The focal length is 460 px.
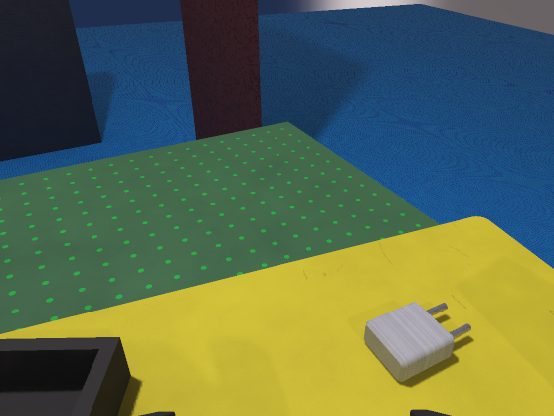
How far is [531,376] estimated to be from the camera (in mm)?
226

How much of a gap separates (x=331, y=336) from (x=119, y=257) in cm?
15.5

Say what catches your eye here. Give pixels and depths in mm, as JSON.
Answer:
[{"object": "plug", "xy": [411, 339], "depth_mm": 229}]

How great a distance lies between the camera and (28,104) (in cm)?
192.3

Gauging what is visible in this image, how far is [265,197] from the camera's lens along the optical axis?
0.382 metres

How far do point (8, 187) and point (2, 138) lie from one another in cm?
178.2

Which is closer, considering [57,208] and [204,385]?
[204,385]

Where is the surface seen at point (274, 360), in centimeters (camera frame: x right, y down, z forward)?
(-0.1, 8.0, 24.1)

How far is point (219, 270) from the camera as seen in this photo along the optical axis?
305mm

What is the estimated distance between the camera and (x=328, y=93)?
2.733 meters

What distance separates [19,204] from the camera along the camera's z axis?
0.376m

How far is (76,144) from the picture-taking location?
2.080 m

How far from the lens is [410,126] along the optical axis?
2299 mm

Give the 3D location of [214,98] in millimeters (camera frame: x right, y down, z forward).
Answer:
(-220, -394, 1686)

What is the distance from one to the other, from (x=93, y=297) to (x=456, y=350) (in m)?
0.213

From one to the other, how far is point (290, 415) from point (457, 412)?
8.0cm
